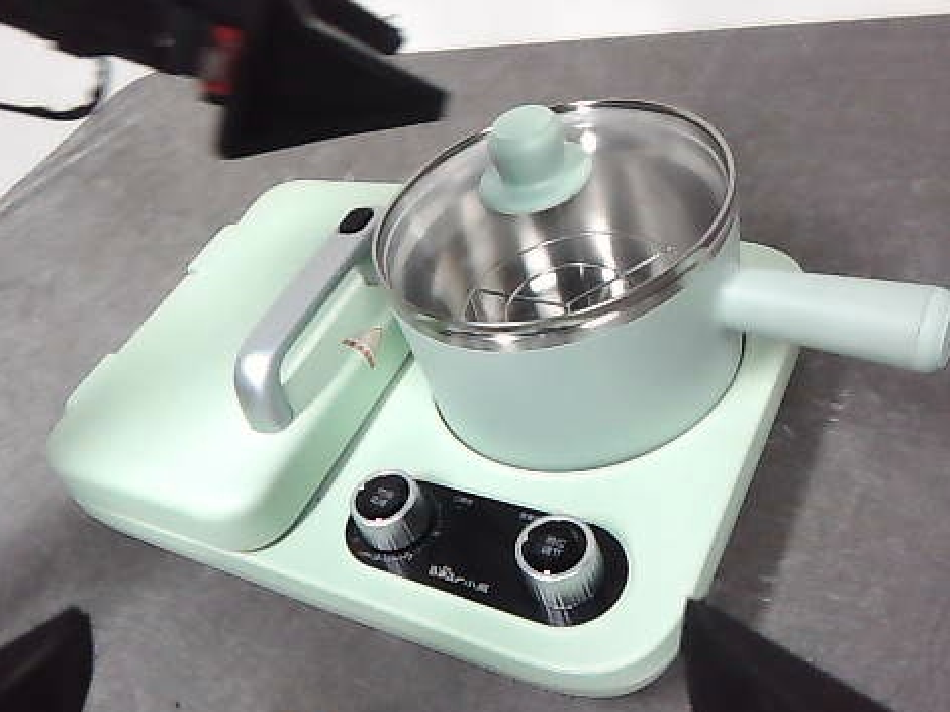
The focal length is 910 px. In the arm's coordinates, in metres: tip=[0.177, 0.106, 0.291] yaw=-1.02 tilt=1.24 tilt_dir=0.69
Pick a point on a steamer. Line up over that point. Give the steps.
Steamer: pixel (583, 369)
Going straight down, the gripper lands: below the image
Error right in the image ≈ 0.027 m
Error up in the image ≈ 0.212 m
Image right, in the arm's axes = (cos(yaw), sin(yaw)) = (cos(-1.02), sin(-1.02)) = (0.523, -0.852)
Image up, in the arm's axes = (-sin(yaw), cos(yaw)) = (0.852, 0.523)
Move = error right × image right + error up × image up = 0.027 × (0.523, -0.852) + 0.212 × (0.852, 0.523) = (0.195, 0.088) m
Target = tip + move = (0.177, 0.106) + (0.195, 0.088) = (0.372, 0.194) m
Length of the move = √(0.195² + 0.088²) = 0.214 m
Lined up before the move (within 0.02 m)? 0.214 ≥ 0.02, so no
